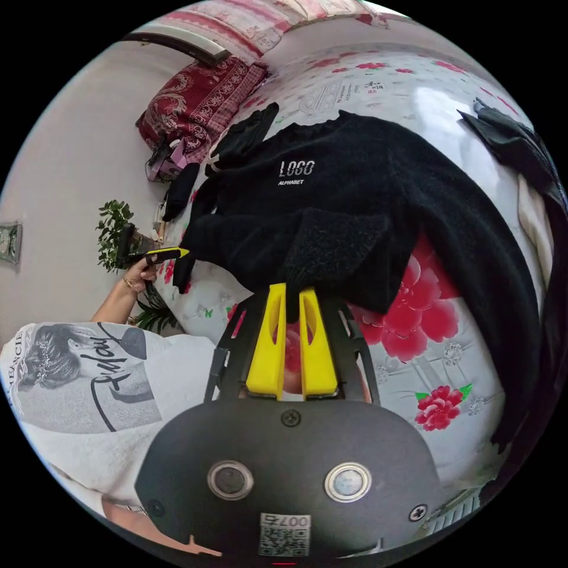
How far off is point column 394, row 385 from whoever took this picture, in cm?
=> 18.8 centimeters
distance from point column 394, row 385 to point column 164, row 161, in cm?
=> 141.1 centimeters
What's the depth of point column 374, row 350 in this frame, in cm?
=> 21.3 centimeters
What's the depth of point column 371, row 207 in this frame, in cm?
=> 22.3 centimeters
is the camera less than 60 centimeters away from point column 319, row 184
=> yes
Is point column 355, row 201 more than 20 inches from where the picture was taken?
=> no
